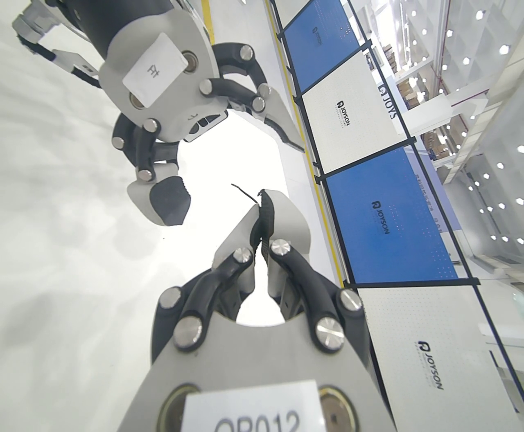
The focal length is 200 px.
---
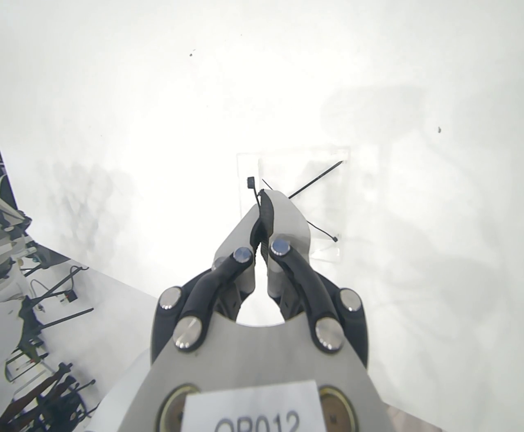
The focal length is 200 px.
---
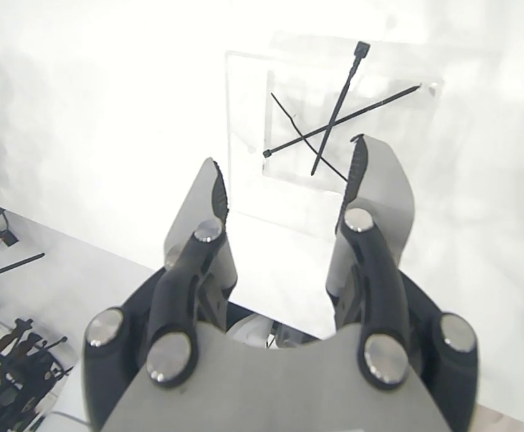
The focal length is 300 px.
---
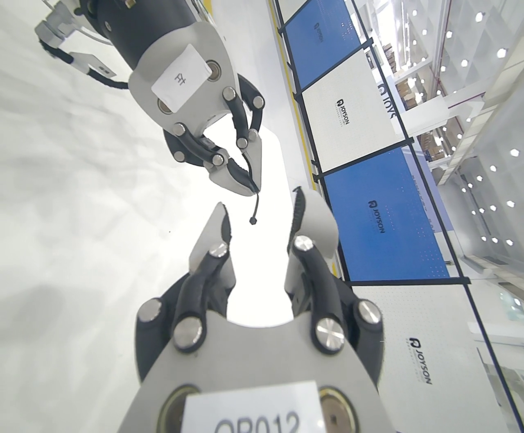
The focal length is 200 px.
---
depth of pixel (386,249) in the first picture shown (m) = 1.97
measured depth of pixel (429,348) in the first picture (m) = 1.52
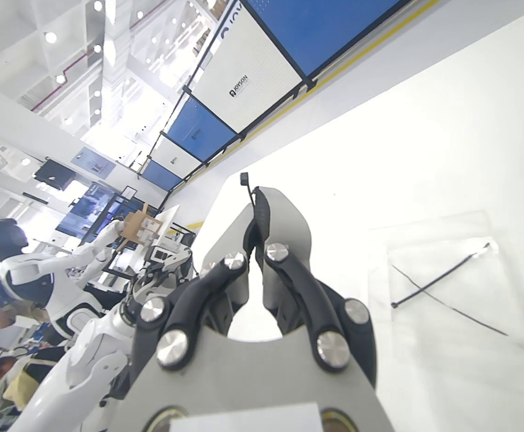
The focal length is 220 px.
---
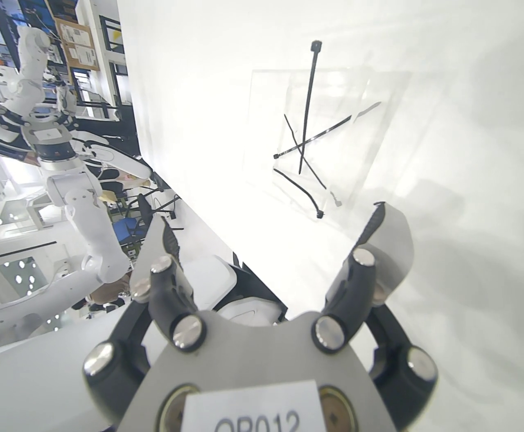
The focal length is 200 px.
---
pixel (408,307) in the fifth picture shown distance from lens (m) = 0.21
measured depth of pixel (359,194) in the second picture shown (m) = 0.17
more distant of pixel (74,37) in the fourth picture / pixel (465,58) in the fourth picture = pixel (465,58) in the fourth picture
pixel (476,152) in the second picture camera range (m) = 0.13
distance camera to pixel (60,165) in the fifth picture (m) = 4.15
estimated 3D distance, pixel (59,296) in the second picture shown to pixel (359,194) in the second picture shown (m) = 3.81
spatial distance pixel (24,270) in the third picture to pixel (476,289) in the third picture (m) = 3.87
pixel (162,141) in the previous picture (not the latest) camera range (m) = 3.76
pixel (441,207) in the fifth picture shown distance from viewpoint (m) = 0.23
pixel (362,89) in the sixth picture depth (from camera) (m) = 0.13
